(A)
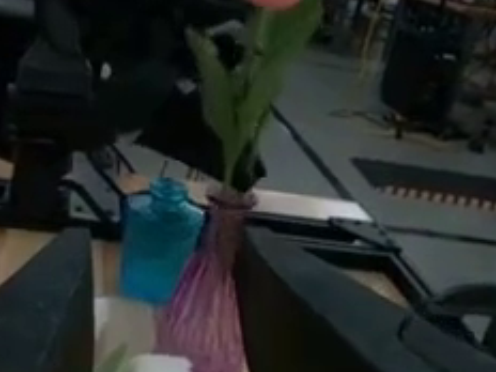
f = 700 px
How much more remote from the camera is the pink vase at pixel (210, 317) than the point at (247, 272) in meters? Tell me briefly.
By about 0.394 m.

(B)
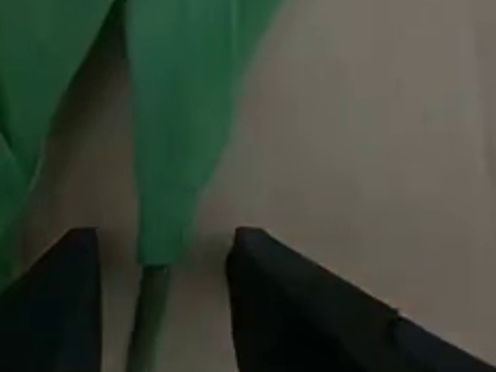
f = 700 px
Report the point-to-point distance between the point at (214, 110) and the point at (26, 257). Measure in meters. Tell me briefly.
Just about 0.040 m.

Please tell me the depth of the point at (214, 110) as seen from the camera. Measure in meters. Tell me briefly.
About 0.109 m.

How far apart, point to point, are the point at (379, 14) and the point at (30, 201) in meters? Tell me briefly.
Roughly 0.068 m.

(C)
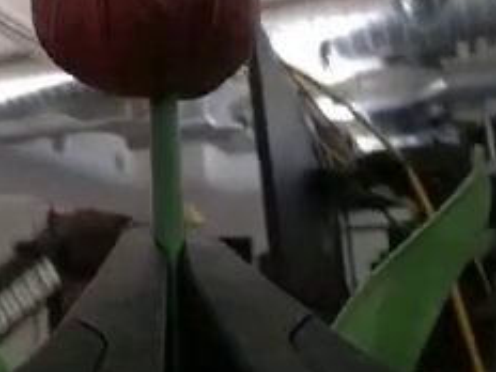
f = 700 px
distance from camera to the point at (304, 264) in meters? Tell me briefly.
Maybe 0.898 m.

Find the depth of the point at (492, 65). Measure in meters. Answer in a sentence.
It's 4.236 m away.

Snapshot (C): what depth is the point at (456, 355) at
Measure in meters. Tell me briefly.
Estimated at 1.180 m.

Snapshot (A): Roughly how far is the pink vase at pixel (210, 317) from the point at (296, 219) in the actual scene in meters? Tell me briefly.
Around 0.325 m.

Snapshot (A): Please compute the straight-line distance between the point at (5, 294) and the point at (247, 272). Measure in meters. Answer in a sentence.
That's roughly 0.040 m.

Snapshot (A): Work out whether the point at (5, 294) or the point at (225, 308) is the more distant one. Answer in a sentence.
My answer is the point at (225, 308).

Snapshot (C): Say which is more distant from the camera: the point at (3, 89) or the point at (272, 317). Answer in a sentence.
The farther one is the point at (3, 89).

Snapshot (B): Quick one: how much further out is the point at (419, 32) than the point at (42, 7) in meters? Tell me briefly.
0.031 m.

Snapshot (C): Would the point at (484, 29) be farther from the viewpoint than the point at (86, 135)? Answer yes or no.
No.

